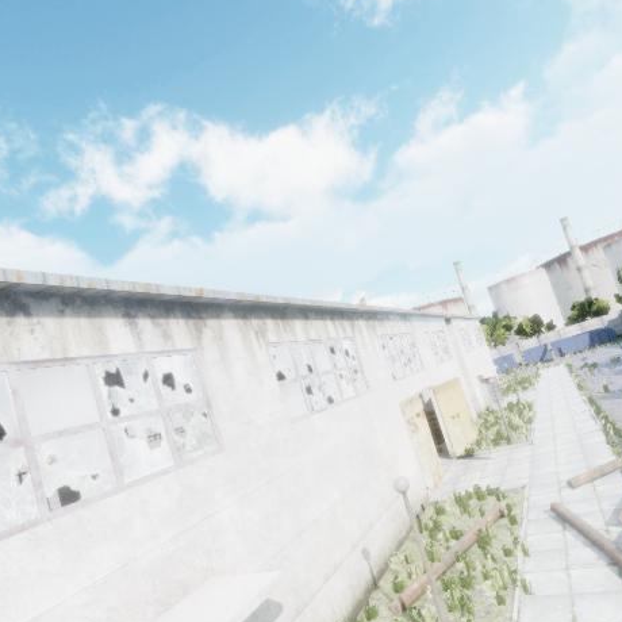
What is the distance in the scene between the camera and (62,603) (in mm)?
5139

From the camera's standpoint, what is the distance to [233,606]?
18.2 ft

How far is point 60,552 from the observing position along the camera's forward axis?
5.34 metres

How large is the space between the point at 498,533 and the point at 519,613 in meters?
3.98

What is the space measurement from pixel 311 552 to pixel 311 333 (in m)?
6.02

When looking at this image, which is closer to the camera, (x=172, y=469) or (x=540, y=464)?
(x=172, y=469)

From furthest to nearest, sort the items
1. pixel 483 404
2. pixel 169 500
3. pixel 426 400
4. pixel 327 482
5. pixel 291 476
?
pixel 483 404 > pixel 426 400 > pixel 327 482 > pixel 291 476 > pixel 169 500

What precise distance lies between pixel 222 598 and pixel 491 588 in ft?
21.1

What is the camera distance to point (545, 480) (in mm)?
14682

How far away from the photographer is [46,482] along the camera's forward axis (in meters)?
13.1

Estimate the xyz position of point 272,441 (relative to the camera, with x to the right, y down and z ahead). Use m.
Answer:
(-0.86, 2.99, 9.61)

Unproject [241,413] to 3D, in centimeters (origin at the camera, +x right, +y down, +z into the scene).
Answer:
(-146, 221, 910)

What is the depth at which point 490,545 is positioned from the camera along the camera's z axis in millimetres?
11068

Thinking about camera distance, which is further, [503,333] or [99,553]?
[503,333]

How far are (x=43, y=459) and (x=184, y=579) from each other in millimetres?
9106

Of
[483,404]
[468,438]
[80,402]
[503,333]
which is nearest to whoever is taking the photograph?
[80,402]

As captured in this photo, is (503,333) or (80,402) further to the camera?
(503,333)

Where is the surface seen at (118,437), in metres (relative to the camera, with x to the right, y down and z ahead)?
(-10.78, 7.24, 24.39)

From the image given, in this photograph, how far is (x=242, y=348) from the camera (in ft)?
32.7

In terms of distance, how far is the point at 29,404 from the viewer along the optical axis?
13567mm

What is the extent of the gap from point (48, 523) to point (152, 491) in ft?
5.12

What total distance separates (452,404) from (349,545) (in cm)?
1375

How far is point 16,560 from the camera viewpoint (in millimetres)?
4956
